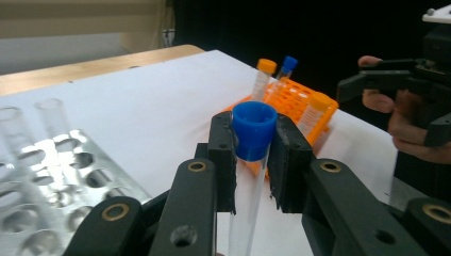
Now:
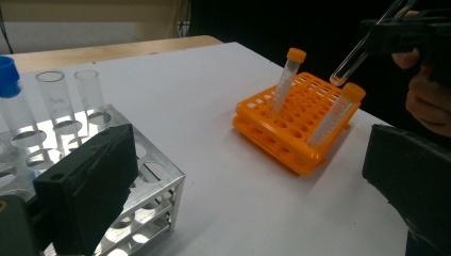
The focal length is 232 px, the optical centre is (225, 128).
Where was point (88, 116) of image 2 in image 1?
[55, 144]
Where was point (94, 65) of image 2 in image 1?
[70, 85]
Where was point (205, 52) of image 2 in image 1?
[186, 63]
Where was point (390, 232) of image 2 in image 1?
hidden
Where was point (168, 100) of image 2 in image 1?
[147, 115]
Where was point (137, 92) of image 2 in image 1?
[115, 109]
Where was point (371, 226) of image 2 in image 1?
hidden
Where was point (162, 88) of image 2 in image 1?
[140, 103]
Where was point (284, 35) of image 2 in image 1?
[268, 39]
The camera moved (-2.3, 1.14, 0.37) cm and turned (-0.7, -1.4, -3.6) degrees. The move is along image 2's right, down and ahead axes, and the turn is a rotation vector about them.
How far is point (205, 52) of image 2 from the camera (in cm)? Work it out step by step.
Match in image 1: (186, 63)
Lens distortion: small
Corrected for the turn = (186, 63) rotated by (0.7, 1.4, 3.6) degrees = (196, 58)
Parallax in x = 196 − 205 = -9 px, too small to triangulate
Estimated depth ≈ 54.1 cm
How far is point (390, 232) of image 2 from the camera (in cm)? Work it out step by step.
Match in image 1: hidden, so can't triangulate
Estimated depth ≈ 26.6 cm
